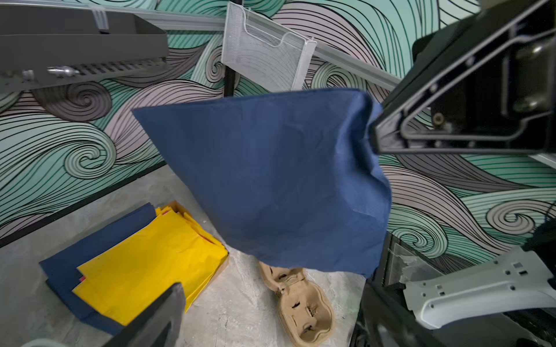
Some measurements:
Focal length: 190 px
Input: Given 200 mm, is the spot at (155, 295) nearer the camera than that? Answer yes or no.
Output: No.
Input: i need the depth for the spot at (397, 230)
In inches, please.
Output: 26.8 in.
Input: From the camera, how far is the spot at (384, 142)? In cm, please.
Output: 9.5 cm.
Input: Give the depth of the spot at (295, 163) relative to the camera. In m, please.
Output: 0.120 m.
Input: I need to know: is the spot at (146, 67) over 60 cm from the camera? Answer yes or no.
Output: No.
